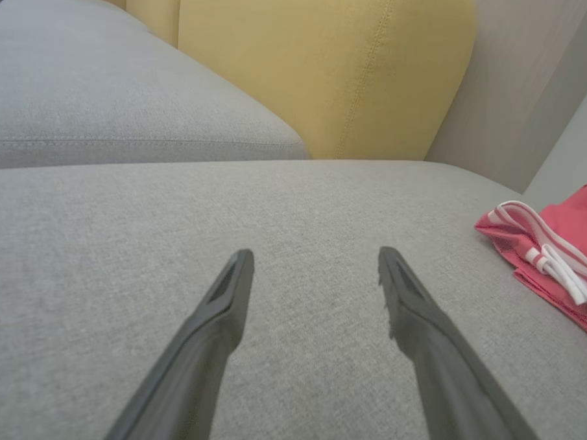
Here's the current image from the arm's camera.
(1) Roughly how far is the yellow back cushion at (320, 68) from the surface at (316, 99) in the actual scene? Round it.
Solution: The estimated distance from the surface at (316, 99) to the yellow back cushion at (320, 68) is 0.06m.
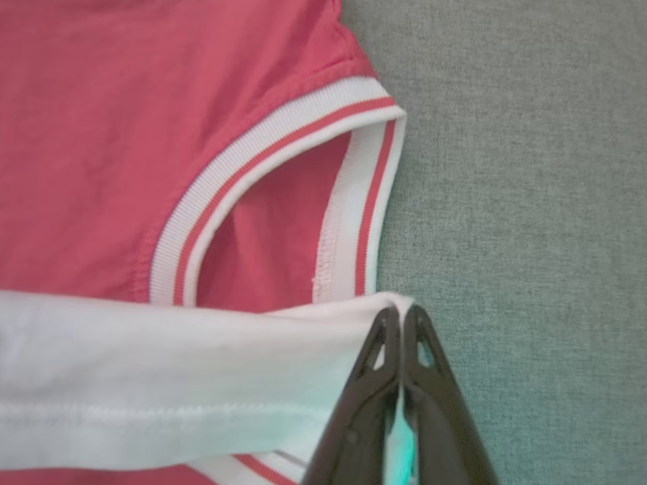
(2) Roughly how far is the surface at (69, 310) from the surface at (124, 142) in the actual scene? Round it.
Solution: The estimated distance from the surface at (124, 142) to the surface at (69, 310) is 0.07m.
